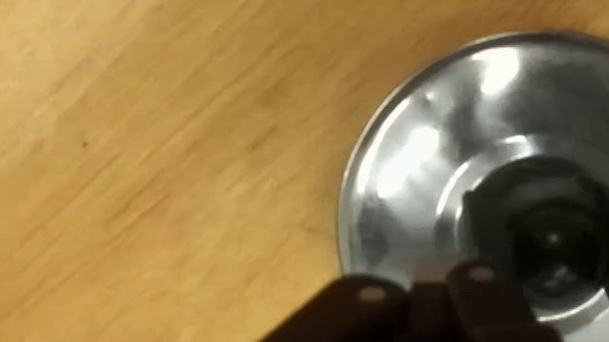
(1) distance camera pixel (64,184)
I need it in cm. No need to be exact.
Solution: Roughly 21 cm.
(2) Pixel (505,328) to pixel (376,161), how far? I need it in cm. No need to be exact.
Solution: The distance is about 8 cm.
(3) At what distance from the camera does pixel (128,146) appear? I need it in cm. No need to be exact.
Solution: It's roughly 20 cm from the lens.
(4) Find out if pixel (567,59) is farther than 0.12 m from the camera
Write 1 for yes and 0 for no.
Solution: 1
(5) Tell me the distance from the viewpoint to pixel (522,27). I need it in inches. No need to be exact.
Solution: It's 7 in away.
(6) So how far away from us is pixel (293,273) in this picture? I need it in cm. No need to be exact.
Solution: It's about 20 cm away.
